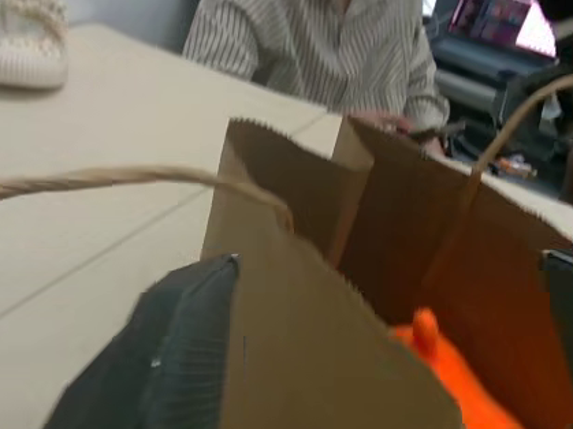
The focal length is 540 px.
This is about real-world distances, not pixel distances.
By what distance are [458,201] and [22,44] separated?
1.738 ft

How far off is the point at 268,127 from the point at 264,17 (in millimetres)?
899

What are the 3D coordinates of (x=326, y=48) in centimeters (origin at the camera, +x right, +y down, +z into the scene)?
(7.8, -33.2, 108.9)

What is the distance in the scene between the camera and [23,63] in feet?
1.918

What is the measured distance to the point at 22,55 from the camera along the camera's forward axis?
23.23 inches

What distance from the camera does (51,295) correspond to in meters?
0.344

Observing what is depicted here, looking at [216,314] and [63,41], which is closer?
[216,314]

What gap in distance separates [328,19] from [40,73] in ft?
2.081

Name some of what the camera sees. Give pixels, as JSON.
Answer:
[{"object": "bag", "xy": [304, 350]}]

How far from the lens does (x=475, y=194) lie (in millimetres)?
263

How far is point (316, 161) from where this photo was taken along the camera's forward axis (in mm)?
215

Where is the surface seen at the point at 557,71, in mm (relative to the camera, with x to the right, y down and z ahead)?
(135, -72, 263)

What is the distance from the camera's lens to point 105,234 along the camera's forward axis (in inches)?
16.14

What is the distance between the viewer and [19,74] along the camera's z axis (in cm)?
58.0

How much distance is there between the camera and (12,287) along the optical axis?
13.52 inches

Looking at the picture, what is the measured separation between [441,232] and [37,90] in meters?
0.507
